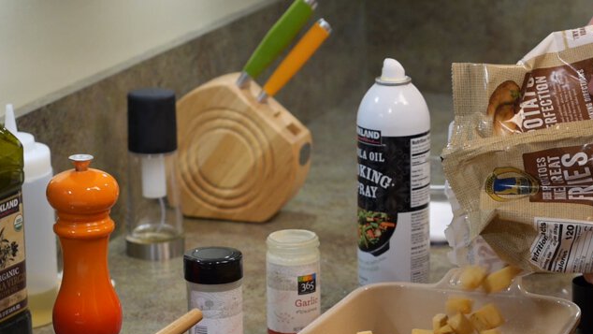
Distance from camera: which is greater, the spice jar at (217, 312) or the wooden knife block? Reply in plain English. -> The wooden knife block is more distant.
